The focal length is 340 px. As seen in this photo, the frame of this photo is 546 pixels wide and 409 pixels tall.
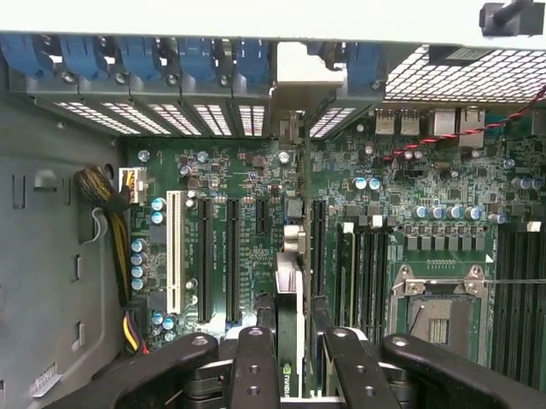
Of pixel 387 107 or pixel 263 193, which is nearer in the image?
pixel 387 107

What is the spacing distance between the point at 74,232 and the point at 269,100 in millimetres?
129

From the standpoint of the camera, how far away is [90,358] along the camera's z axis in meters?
0.200

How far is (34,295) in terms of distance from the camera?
150 mm

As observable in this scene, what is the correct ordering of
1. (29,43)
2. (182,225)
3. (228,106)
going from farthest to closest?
(182,225)
(228,106)
(29,43)

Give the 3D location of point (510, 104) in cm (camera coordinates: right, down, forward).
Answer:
(15.0, -6.6, 20.8)

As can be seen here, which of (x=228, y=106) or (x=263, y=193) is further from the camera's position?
(x=263, y=193)

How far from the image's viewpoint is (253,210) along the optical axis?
0.801 ft

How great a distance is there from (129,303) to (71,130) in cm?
12.1

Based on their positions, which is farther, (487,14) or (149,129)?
(149,129)

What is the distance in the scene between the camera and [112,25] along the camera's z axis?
0.090 m

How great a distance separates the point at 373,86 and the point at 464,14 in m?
0.042

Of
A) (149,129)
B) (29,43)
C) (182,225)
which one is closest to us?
(29,43)

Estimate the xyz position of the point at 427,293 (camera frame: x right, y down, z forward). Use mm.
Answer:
(117, 64, 251)

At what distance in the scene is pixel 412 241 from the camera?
0.799 feet

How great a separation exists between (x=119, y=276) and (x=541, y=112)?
310 mm

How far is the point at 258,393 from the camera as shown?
0.244ft

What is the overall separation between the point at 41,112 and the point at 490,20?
17.8 centimetres

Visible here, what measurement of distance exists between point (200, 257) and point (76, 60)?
152mm

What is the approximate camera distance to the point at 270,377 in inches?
3.15

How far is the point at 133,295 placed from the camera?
24.2 centimetres

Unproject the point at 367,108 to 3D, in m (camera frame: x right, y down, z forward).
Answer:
(0.043, -0.045, 0.151)

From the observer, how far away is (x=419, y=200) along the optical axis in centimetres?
24.9
